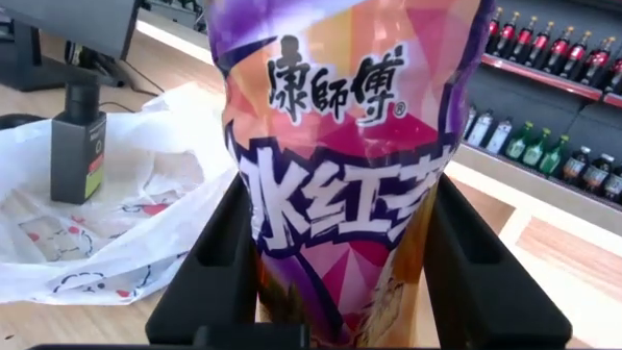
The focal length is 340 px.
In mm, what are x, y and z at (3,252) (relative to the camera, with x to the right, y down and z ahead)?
(-268, 68, 296)

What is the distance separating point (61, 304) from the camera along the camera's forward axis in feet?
0.866

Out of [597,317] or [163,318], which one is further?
[597,317]

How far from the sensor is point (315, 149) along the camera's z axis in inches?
2.59

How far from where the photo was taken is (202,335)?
6.3cm

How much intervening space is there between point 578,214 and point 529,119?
1615mm

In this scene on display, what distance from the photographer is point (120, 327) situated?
11.13 inches

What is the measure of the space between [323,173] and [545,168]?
1864 mm

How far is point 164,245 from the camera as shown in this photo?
12.83 inches

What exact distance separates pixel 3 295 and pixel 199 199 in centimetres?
16.7

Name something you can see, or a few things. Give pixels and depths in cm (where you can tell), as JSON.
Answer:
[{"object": "bag", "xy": [105, 239]}, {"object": "flask", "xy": [77, 145], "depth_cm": 36.7}]

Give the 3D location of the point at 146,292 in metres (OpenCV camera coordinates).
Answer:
(-0.147, 0.105, 0.303)

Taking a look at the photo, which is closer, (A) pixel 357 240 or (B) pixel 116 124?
(A) pixel 357 240

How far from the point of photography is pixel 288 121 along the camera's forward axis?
65 mm

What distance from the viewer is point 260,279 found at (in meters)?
0.089

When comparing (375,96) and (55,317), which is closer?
(375,96)

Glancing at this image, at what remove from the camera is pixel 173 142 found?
507mm

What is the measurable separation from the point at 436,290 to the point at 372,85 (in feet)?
0.204
